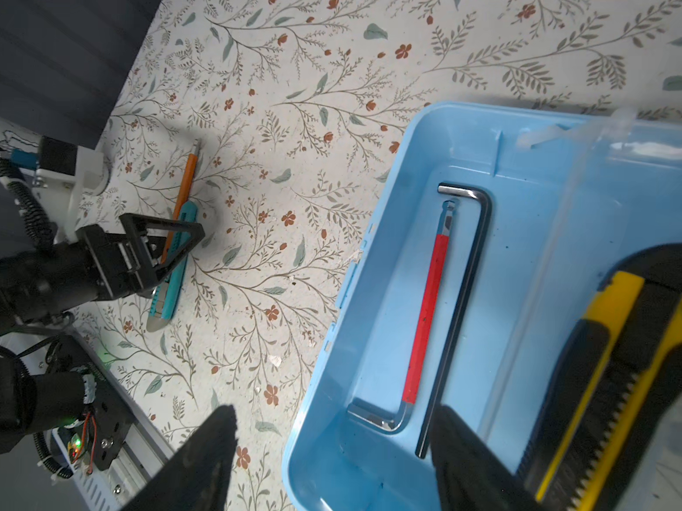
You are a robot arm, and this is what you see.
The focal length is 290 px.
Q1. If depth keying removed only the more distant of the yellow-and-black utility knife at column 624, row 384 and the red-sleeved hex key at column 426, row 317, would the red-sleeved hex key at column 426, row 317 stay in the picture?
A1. no

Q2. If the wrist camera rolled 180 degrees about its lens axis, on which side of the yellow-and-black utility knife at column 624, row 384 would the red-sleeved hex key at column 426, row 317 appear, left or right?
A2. right

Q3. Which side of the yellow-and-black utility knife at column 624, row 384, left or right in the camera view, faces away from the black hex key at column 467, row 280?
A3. right

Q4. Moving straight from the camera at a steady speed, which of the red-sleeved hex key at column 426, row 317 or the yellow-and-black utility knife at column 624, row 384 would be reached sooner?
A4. the yellow-and-black utility knife

